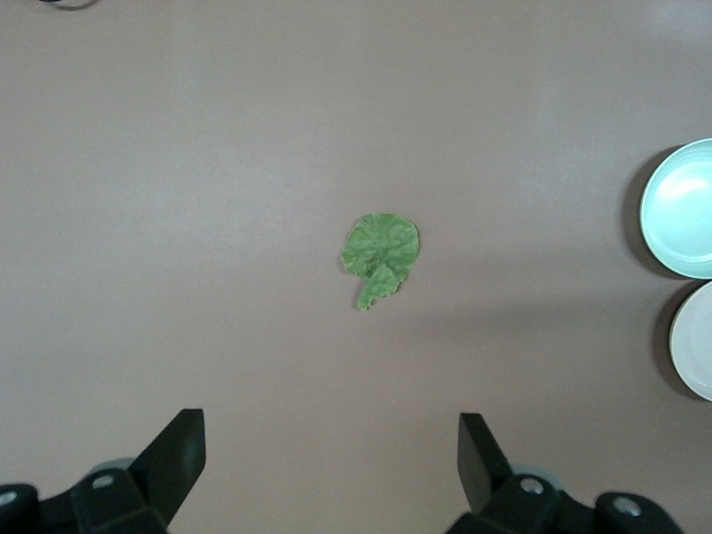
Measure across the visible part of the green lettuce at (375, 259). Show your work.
Actual size ≈ 10.3 cm
Opposite edges: (345, 244), (406, 275)
Size in the image = √((406 − 345)² + (275 − 244)²) = 68 px
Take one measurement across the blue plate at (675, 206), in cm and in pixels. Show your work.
Actual size ≈ 17.2 cm
Opposite edges: (676, 150), (676, 272)
Size in the image = 272 − 150 = 122 px
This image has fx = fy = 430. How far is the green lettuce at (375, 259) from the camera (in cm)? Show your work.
Distance = focal length × actual size ÷ size in the image = 430 × 10.3 ÷ 68 = 65.1 cm
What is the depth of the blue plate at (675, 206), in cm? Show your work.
Distance = focal length × actual size ÷ size in the image = 430 × 17.2 ÷ 122 = 60.6 cm
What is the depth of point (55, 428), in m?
0.678
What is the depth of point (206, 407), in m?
0.672
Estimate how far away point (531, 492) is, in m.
0.102
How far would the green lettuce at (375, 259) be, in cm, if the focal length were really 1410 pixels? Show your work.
Distance = focal length × actual size ÷ size in the image = 1410 × 10.3 ÷ 68 = 213.6 cm
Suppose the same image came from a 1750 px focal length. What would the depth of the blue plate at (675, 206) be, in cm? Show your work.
Distance = focal length × actual size ÷ size in the image = 1750 × 17.2 ÷ 122 = 246.7 cm
